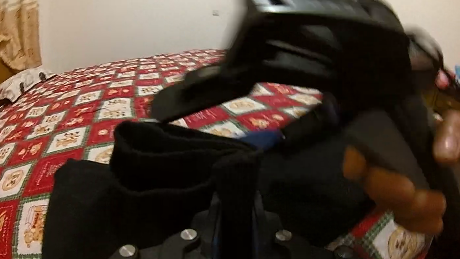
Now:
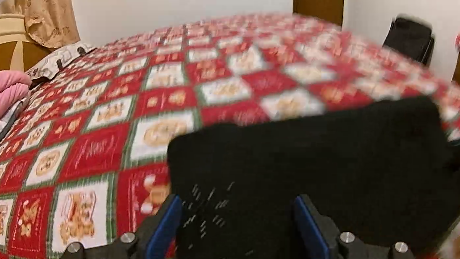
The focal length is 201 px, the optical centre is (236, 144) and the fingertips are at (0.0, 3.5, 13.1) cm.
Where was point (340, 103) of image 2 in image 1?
[265, 129]
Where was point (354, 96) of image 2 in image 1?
[280, 122]
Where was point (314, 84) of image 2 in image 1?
[244, 114]
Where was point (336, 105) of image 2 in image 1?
[259, 131]
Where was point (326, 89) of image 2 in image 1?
[255, 118]
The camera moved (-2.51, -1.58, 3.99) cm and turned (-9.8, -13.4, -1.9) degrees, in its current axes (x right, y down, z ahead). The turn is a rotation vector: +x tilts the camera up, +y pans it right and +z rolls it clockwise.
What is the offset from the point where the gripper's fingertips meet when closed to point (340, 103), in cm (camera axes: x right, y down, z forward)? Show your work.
In image 1: (265, 129)
Lens distortion: too large to triangulate
Depth ≈ 25.4 cm
Right of the camera ≈ 14.9 cm
Down from the camera ≈ -5.8 cm
Offset = (right, down, depth) − fingertips = (14.9, -5.8, 25.4) − (0.0, 3.5, 13.1) = (14.9, -9.3, 12.3) cm
Between the fingers? no
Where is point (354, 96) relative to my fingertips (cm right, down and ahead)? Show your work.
In image 1: (280, 122)
Lens distortion: too large to triangulate
Depth ≈ 26.7 cm
Right of the camera ≈ 18.4 cm
Down from the camera ≈ -7.4 cm
Offset = (right, down, depth) − fingertips = (18.4, -7.4, 26.7) − (0.0, 3.5, 13.1) = (18.4, -10.9, 13.6) cm
Between the fingers? no
